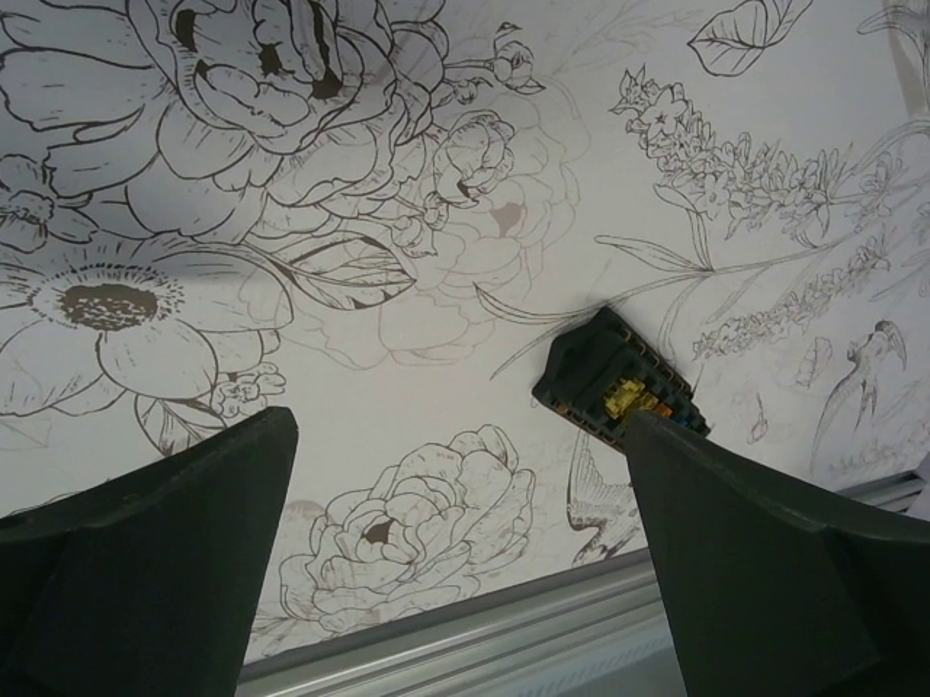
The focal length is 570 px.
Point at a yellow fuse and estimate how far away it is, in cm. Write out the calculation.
Location: (621, 395)
Edge pixels: (607, 413), (635, 380)
Size in the image = sqrt((635 - 607)^2 + (413 - 380)^2) = 43 px
Physical size: about 1.9 cm
Depth = focal length * physical size / size in the image = 570 * 1.9 / 43 = 25.2 cm
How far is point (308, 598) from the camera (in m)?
0.264
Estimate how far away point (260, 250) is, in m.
0.171
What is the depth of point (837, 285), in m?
0.344
